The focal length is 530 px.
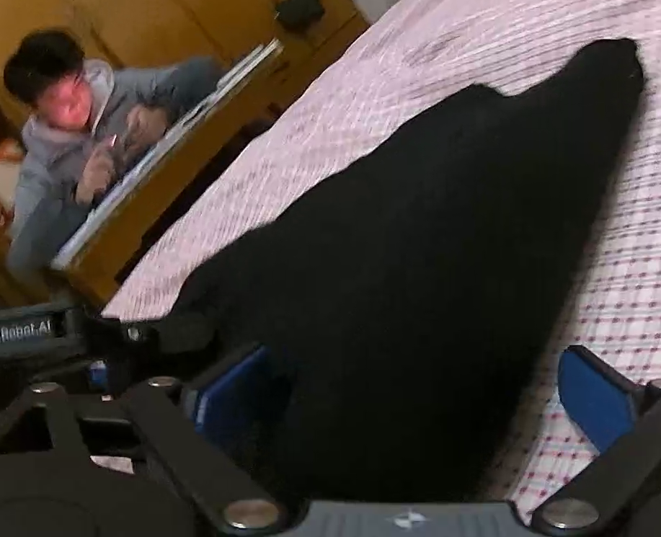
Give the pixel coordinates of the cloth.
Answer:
(436,238)

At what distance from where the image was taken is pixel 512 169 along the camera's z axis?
6.43 inches

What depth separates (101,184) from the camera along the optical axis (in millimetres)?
1196

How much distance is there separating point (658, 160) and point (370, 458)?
0.16m

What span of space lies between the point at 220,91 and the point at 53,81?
1.538 feet

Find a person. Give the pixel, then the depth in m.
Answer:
[76,130], 1.284 m

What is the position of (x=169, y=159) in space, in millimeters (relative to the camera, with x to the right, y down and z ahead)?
(-311, -201, 992)

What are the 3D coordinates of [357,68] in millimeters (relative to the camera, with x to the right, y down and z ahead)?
(33, -282, 731)

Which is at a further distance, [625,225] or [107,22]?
[107,22]

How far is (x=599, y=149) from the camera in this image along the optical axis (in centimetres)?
18.1

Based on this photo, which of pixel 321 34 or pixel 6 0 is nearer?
pixel 6 0

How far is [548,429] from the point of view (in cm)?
13.0

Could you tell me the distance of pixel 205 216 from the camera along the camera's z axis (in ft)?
2.09

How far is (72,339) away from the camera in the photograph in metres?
0.20

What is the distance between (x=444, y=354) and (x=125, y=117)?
55.03 inches

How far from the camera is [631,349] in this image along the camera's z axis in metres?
0.14

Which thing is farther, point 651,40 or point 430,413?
point 651,40

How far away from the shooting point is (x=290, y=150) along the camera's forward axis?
0.61m

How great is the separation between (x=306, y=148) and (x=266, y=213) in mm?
103
